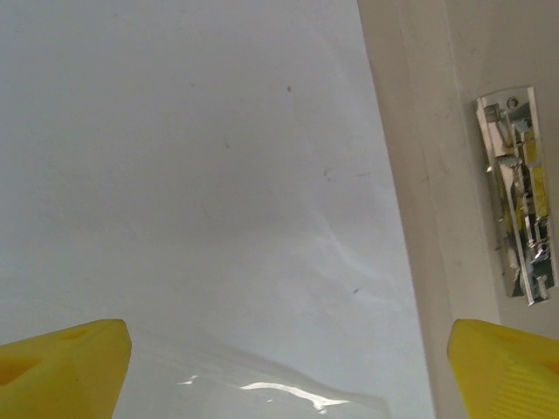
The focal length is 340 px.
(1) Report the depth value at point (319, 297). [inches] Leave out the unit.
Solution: 6.6
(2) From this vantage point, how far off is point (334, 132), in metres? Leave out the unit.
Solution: 0.161
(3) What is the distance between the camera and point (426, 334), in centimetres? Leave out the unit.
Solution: 17.2
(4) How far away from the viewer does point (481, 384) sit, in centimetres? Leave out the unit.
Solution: 7.8
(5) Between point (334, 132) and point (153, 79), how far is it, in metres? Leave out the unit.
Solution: 0.086
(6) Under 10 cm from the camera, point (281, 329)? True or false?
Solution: False
